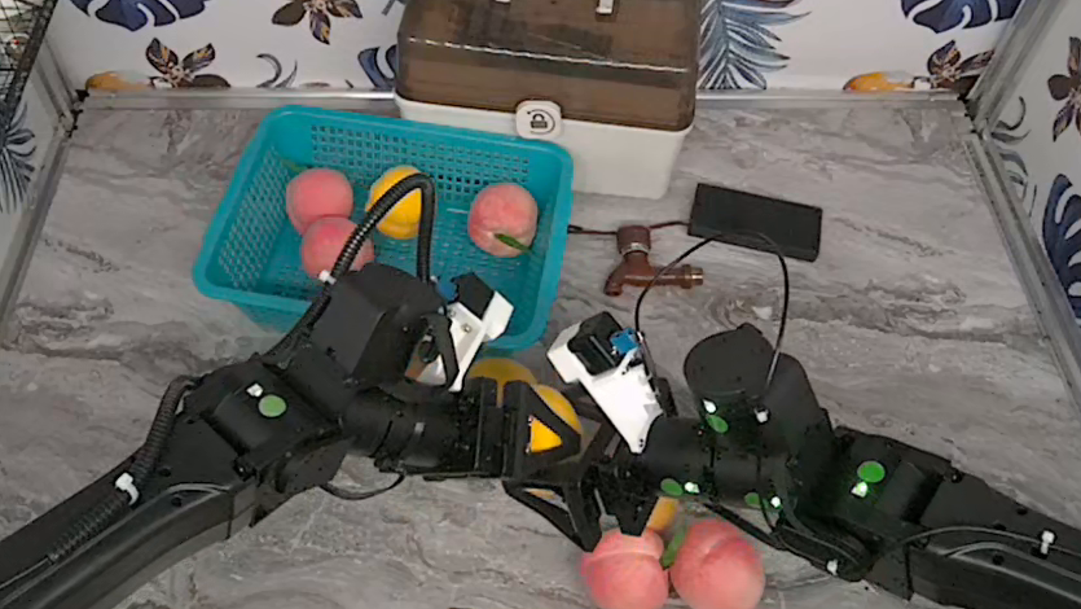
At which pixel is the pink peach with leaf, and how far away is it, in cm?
(321, 192), 105.6 cm
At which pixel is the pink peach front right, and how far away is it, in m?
(716, 573), 0.800 m
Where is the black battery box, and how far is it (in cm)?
(742, 218), 110.0 cm
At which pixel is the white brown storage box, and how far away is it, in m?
(597, 49), 1.095 m
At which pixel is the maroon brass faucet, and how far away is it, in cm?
(636, 242), 106.9 cm
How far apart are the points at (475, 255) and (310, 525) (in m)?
0.342
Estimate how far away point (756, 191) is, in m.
1.140
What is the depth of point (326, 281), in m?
0.603
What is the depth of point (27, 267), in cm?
110.4
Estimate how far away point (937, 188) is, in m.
1.152
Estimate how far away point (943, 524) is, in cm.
53.9
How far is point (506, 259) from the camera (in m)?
1.067
